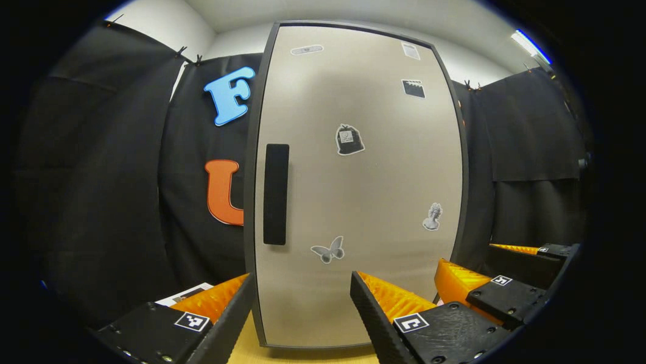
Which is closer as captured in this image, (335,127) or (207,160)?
(335,127)

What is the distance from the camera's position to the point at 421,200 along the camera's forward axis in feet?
0.866

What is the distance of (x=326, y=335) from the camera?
0.828 feet

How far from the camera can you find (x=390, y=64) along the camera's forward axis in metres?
0.276

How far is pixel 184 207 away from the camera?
64.9 centimetres

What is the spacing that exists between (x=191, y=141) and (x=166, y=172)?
193 mm

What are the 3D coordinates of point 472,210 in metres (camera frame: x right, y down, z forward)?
(0.810, 0.161, 0.816)

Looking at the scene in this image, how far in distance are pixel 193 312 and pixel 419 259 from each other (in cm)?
30.4

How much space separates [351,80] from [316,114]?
0.093m

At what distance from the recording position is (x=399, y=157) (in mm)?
265

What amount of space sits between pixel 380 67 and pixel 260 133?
24.2 cm

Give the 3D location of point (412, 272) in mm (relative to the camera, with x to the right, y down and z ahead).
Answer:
(147, 161, 259)

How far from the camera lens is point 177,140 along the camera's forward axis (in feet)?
2.176

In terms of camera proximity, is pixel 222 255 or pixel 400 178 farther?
pixel 222 255

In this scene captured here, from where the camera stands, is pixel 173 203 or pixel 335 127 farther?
pixel 173 203

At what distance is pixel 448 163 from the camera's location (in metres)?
0.270

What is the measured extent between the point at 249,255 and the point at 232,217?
48.0 centimetres

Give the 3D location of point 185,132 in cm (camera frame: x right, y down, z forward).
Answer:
(-59.6, -25.6, 67.4)

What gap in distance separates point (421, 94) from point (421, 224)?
0.243 metres

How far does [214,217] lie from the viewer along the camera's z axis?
2.164 ft

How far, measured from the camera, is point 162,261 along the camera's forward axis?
0.575 meters
